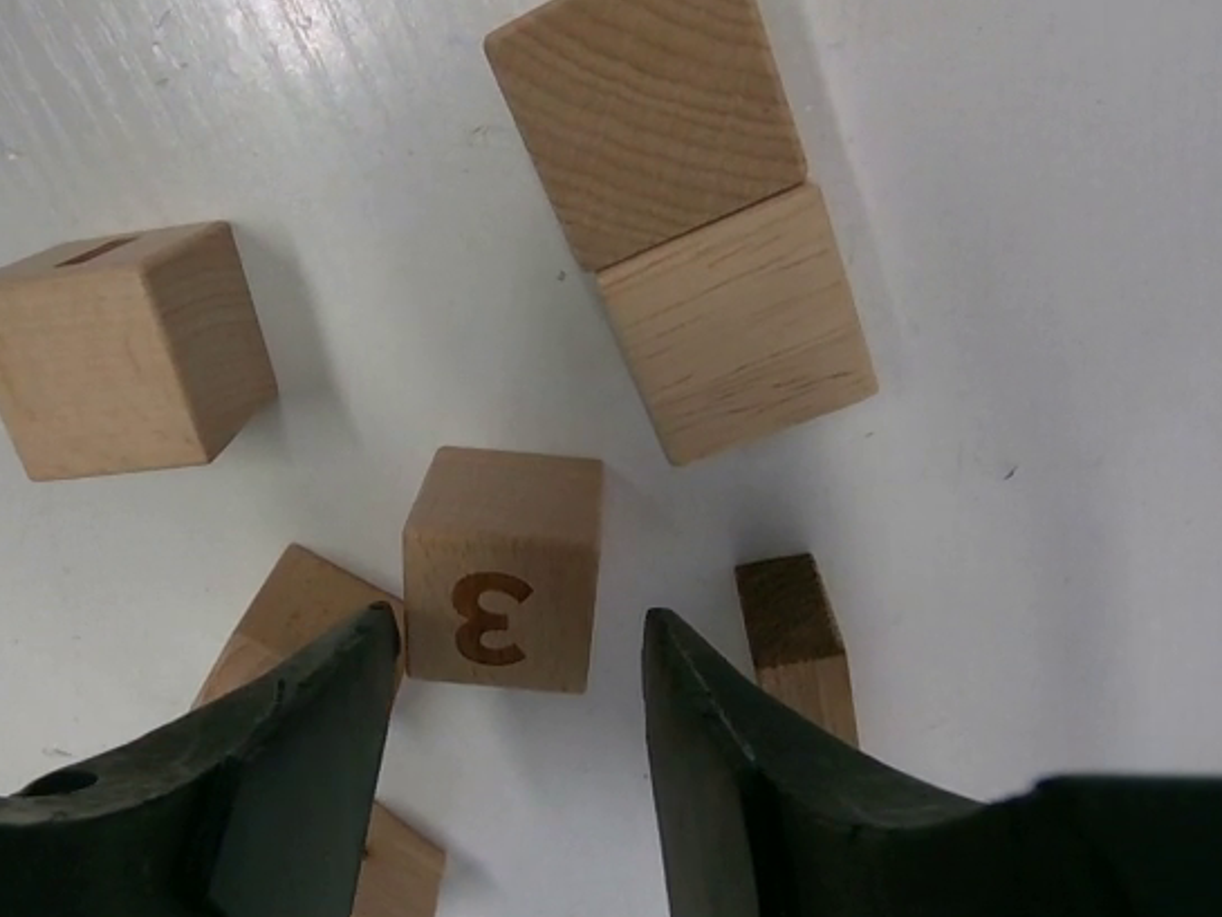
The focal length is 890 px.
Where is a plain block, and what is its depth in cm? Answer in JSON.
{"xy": [736, 317], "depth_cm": 11.2}
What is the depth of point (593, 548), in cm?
13.3
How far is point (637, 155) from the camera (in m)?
0.104
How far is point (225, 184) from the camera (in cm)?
13.7
